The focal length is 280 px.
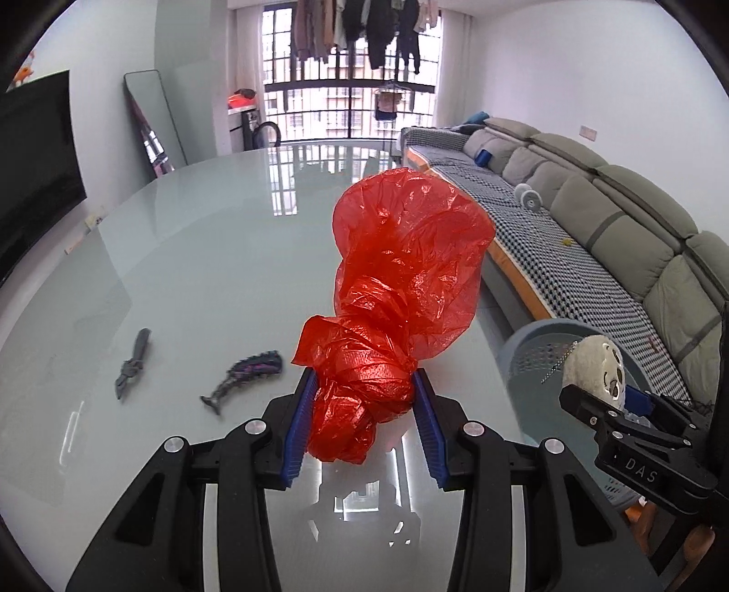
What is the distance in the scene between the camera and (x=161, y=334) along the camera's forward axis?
0.763 ft

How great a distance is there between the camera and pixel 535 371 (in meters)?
0.353

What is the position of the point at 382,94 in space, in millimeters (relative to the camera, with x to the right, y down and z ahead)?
(192, -2375, 2488)

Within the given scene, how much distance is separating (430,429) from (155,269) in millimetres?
405

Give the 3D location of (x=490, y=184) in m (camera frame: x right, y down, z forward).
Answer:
(0.812, -0.779, 1.560)

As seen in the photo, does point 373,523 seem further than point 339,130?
No

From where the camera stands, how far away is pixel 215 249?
0.348 m

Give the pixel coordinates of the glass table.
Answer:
[192, 255]

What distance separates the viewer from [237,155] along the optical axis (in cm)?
82.8

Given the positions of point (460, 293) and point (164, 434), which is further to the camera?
point (164, 434)

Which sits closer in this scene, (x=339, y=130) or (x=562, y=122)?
(x=562, y=122)

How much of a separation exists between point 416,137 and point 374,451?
278.4 cm

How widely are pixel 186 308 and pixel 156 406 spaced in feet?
0.396

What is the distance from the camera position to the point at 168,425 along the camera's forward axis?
16.6 cm

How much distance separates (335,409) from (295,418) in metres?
0.026

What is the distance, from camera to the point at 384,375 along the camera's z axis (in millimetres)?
103

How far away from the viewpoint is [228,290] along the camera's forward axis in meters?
0.286

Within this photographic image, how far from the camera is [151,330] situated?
235mm

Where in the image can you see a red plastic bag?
(406, 255)
